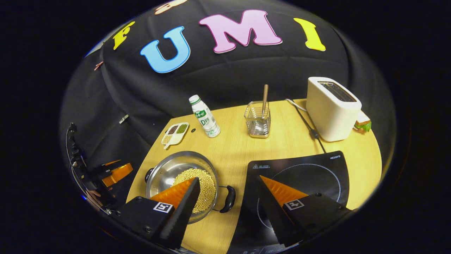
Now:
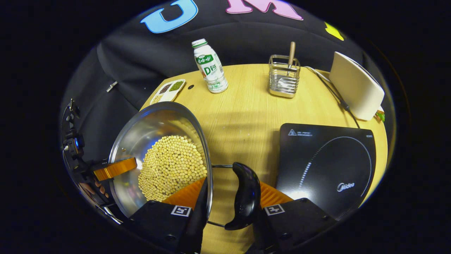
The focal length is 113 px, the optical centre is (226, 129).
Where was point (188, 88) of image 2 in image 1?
[191, 131]
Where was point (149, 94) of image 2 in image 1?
[158, 131]
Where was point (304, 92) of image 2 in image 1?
[278, 128]
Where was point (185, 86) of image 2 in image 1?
[189, 129]
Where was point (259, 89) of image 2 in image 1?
[242, 133]
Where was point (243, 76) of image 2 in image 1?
[232, 120]
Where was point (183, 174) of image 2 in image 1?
hidden
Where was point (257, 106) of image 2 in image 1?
[240, 146]
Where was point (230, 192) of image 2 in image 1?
[220, 205]
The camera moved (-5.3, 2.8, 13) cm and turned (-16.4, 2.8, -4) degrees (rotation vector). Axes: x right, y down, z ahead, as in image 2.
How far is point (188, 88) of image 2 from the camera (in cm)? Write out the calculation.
In image 1: (191, 131)
Lens distortion: too large to triangulate
Estimated depth: about 44.7 cm
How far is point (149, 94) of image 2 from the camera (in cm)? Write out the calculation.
In image 1: (158, 131)
Lens distortion: too large to triangulate
Estimated depth: about 73.5 cm
